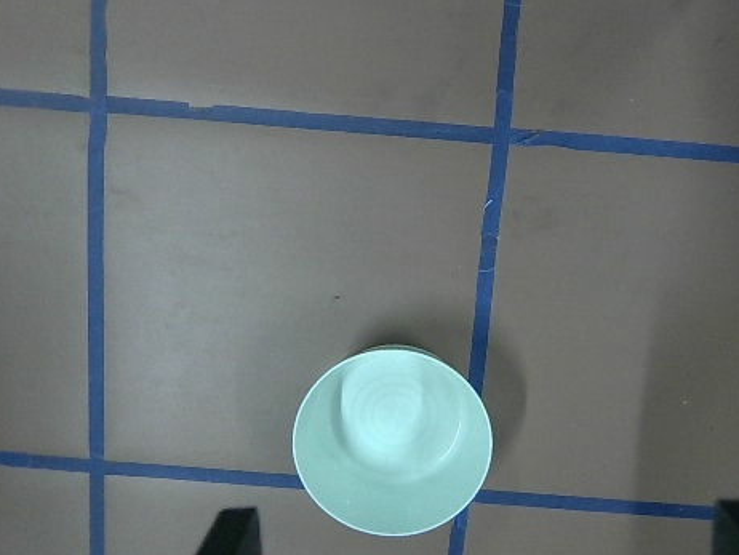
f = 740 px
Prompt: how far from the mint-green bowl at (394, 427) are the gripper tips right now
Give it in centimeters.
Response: Approx. 32.9 cm.

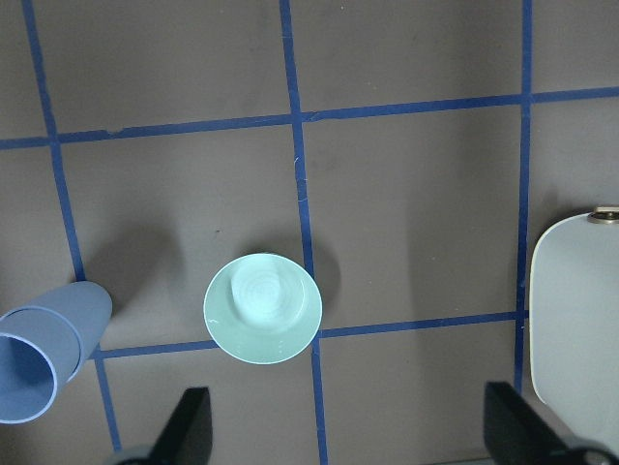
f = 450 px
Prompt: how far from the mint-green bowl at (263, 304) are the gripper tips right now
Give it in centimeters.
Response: Approx. 33.9 cm.

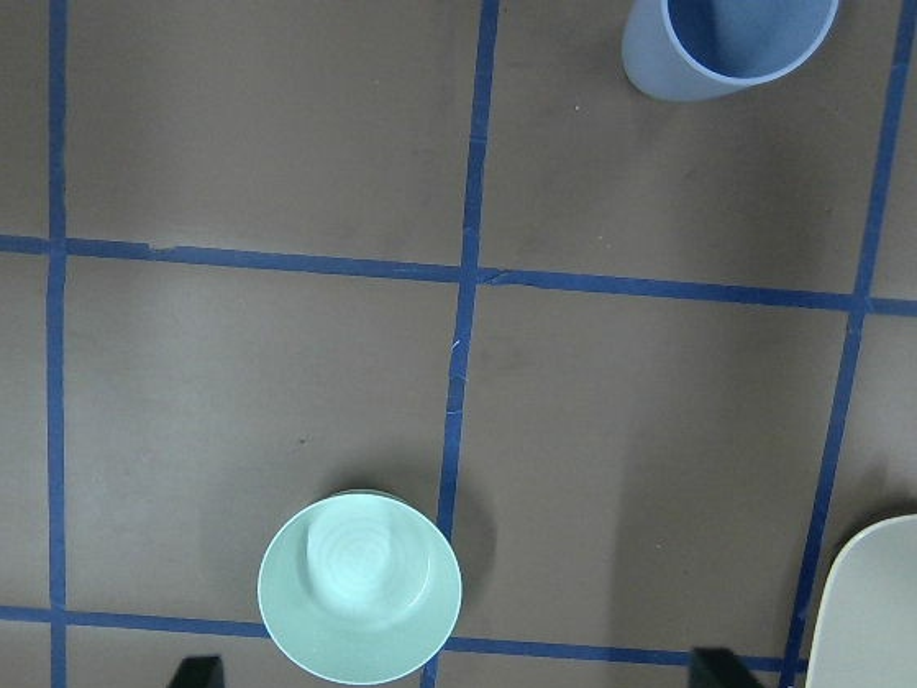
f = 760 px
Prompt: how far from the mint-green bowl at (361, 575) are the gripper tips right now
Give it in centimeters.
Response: Approx. 33.1 cm.

